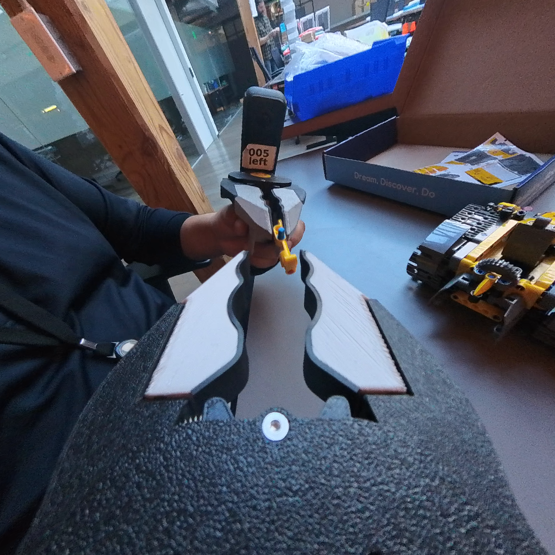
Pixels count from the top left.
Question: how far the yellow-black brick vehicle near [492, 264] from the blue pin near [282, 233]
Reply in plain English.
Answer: About 16.9 cm apart.

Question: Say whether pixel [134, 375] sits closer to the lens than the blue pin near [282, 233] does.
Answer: yes

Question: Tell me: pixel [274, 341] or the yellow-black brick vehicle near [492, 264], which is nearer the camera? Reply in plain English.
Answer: the yellow-black brick vehicle near [492, 264]

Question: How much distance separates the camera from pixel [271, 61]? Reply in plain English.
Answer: About 396.3 cm.

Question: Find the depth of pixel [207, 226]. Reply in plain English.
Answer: Around 35.7 cm.

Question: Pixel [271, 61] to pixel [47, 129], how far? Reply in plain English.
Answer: Close to 350.7 cm.

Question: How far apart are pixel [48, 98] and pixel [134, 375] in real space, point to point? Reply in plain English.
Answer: The distance is about 463.5 cm.

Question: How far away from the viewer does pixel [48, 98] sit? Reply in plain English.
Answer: That's 293.3 cm.

